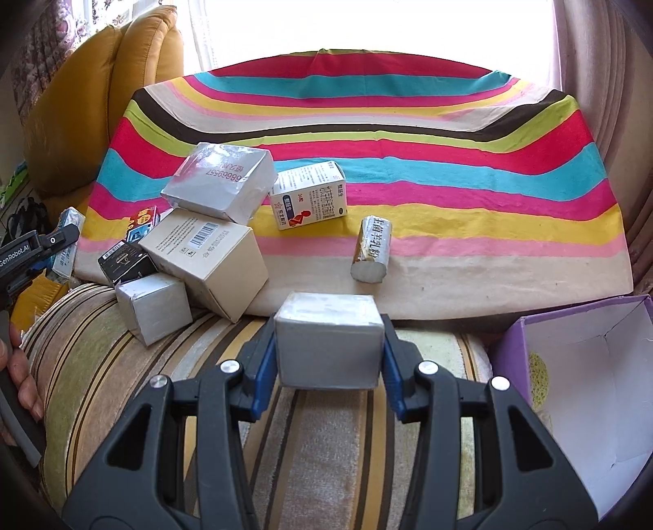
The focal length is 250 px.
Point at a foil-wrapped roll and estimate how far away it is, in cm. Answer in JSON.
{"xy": [371, 248], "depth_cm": 17.4}
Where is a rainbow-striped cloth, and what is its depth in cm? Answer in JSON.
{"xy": [449, 171], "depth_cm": 29.2}
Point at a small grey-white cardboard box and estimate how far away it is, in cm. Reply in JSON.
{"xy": [330, 341], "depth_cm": 9.5}
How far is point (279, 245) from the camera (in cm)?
22.2
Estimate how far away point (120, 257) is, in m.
0.161
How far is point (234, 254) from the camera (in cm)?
15.2
